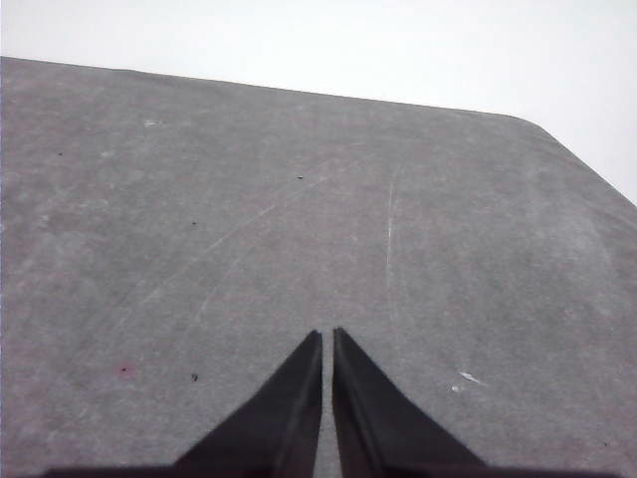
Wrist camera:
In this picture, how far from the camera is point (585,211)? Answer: Point (585,211) lies at roughly 47cm from the camera.
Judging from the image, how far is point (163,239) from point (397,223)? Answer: Taking depth into account, point (163,239) and point (397,223) are 20cm apart.
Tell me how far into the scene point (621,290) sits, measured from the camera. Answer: The range from the camera to point (621,290) is 36cm.
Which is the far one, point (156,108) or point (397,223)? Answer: Comparing point (156,108) with point (397,223), the object at greater depth is point (156,108).
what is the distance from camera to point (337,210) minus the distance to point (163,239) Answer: From the viewpoint, point (337,210) is farther than point (163,239) by approximately 7cm.
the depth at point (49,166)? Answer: The depth of point (49,166) is 40cm.
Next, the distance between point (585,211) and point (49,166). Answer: As the crow flies, point (585,211) to point (49,166) is 52cm.
